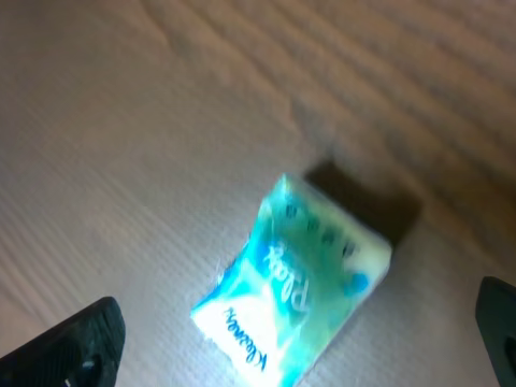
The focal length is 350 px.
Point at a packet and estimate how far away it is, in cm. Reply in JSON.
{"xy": [307, 269], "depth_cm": 12.6}
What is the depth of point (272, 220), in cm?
13.3
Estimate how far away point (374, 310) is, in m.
0.148
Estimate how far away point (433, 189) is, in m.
0.141
